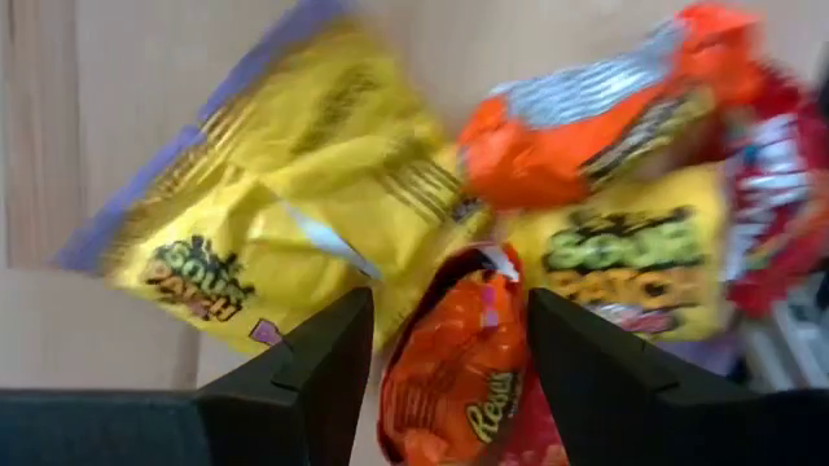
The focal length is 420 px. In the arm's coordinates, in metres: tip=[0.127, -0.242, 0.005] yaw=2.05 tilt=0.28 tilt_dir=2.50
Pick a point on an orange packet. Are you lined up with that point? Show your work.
Orange packet: pixel (456, 356)
Going straight down, the gripper lands at: (455, 309)
Offset right in the image ≈ -0.001 m
Offset up in the image ≈ -0.009 m
Image right, in the arm's axes = (cos(yaw), sin(yaw)) = (cos(2.05), sin(2.05)) = (-0.461, 0.887)
Image up, in the arm's axes = (-sin(yaw), cos(yaw)) = (-0.887, -0.461)
Move = offset right × image right + offset up × image up = -0.001 × (-0.461, 0.887) + (-0.009) × (-0.887, -0.461) = (0.008, 0.003) m
New position = tip + move = (0.127, -0.242) + (0.008, 0.003) = (0.135, -0.239) m
Length of the move = √(0.008² + 0.003²) = 0.009 m
Lined up (within 0.02 m)? 0.009 < 0.02, so yes
